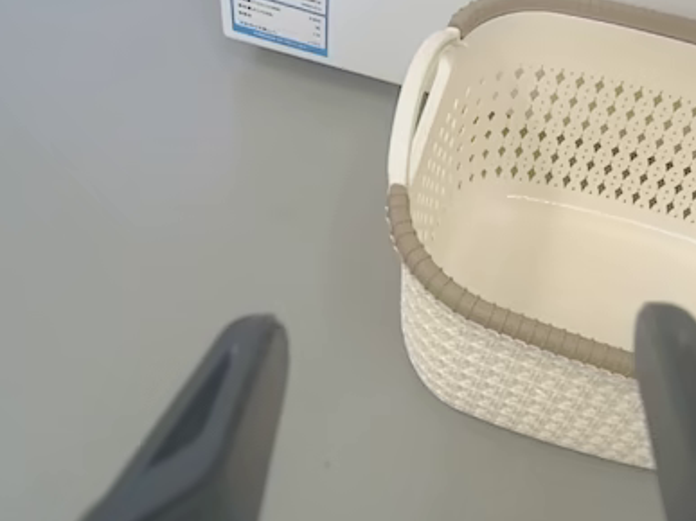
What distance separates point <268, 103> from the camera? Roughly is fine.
about 58 centimeters
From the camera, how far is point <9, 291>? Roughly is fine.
about 50 centimeters
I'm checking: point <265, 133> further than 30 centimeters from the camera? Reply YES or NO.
YES
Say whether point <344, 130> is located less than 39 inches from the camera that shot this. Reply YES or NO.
YES
